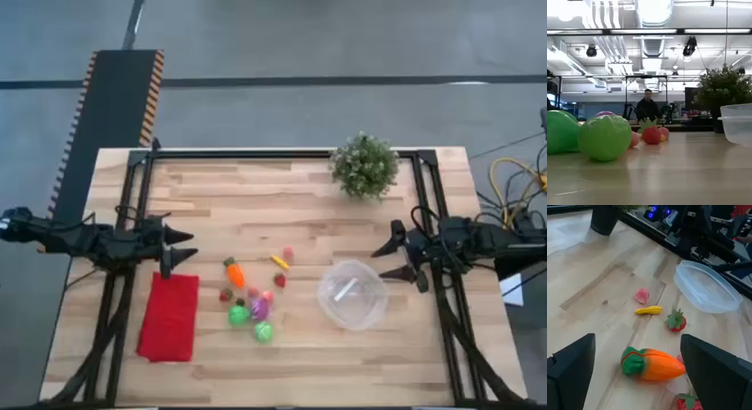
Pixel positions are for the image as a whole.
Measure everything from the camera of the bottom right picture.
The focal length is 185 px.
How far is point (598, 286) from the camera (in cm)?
35.8
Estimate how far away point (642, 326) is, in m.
0.33
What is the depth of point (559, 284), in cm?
31.8
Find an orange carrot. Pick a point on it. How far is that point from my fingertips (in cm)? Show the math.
Where the fingertips would meet: pixel (639, 341), depth ≈ 11.0 cm
Orange carrot: pixel (653, 364), depth ≈ 22.8 cm
Ahead = object depth - fingertip depth = 22.8 - 11.0 = 11.8 cm
Right of the fingertips ≈ 2.9 cm
Down from the fingertips ≈ 4.9 cm
Distance = √(ahead² + right² + down²) = √(11.8² + 2.9² + 4.9²) = 13.1 cm
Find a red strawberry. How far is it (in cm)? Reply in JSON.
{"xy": [676, 321], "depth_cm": 33.3}
